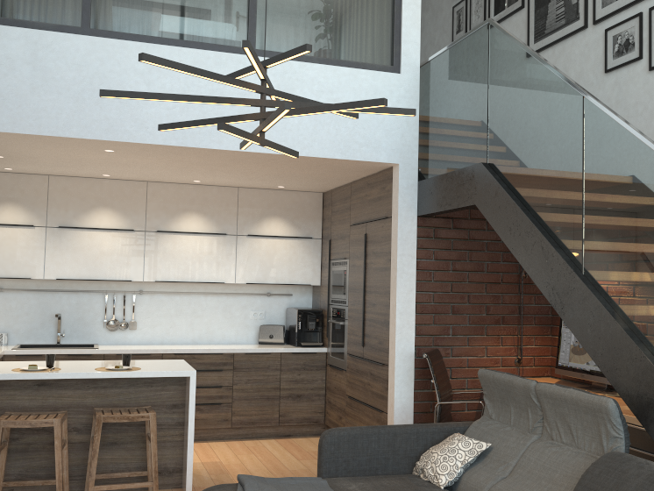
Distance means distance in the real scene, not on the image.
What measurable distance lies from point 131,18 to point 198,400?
348 cm

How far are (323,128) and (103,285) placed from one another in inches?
120

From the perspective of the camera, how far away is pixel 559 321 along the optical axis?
614 cm

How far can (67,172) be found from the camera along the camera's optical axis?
6.99 m

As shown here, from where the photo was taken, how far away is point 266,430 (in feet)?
24.4

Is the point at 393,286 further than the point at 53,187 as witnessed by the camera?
No

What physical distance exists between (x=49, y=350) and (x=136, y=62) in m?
2.82

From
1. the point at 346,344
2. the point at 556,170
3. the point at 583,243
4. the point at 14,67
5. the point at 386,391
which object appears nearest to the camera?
the point at 583,243

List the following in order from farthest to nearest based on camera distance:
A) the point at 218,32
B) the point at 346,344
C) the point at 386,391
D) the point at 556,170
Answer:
the point at 346,344
the point at 386,391
the point at 218,32
the point at 556,170

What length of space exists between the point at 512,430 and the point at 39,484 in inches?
121

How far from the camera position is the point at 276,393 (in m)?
7.43

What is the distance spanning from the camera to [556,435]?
3839 mm

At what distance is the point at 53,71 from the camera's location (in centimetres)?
526

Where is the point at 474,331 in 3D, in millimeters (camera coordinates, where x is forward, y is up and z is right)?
(6056, -678, 1160)

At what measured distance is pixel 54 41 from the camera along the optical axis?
5.27 meters

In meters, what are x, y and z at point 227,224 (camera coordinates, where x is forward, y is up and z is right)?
(7.64, 0.21, -0.96)

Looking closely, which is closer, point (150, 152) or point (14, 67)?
point (14, 67)

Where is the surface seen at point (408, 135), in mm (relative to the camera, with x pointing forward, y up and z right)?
(5966, 850, 633)

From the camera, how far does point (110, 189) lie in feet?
24.1

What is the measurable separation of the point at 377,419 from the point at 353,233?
1678 mm

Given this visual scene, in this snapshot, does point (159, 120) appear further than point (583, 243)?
Yes

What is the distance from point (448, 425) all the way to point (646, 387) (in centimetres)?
144

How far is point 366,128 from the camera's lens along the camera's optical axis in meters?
5.87
